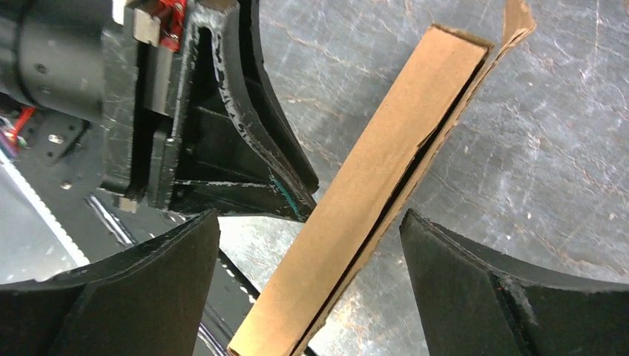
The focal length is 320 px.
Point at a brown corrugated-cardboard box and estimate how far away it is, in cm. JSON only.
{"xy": [446, 70], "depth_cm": 14.9}
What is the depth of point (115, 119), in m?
0.12
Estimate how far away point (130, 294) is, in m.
0.07
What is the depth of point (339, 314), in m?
0.29
